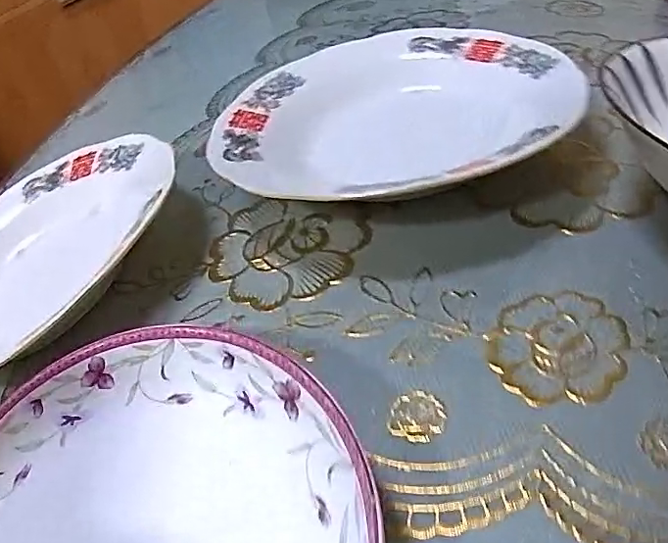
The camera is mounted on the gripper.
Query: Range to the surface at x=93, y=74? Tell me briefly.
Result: The camera is separated from the surface at x=93, y=74 by 1775 millimetres.
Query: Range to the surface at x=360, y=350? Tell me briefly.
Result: The camera is separated from the surface at x=360, y=350 by 248 millimetres.
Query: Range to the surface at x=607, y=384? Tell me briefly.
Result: The camera is separated from the surface at x=607, y=384 by 206 millimetres.
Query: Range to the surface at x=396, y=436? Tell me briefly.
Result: The camera is separated from the surface at x=396, y=436 by 214 millimetres.
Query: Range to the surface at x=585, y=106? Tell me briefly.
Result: The camera is separated from the surface at x=585, y=106 by 279 millimetres.
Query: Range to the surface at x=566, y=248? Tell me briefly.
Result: The camera is separated from the surface at x=566, y=248 by 264 millimetres.
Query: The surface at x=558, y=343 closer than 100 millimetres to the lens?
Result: no
